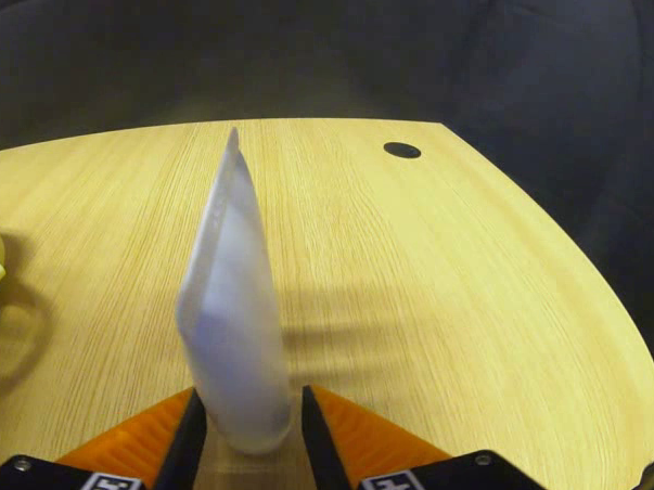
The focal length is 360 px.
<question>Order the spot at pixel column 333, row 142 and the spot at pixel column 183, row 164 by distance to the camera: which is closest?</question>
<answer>The spot at pixel column 183, row 164</answer>
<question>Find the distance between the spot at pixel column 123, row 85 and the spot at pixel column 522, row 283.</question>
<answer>0.632 metres</answer>
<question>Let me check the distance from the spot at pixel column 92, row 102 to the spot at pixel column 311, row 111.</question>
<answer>0.390 metres</answer>
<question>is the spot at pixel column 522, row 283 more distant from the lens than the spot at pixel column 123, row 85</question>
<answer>No</answer>
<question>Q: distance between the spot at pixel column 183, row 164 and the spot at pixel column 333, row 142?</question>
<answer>0.225 metres</answer>
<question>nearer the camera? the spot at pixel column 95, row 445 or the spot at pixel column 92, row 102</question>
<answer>The spot at pixel column 95, row 445</answer>
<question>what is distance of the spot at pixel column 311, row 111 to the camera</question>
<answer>0.578 metres</answer>
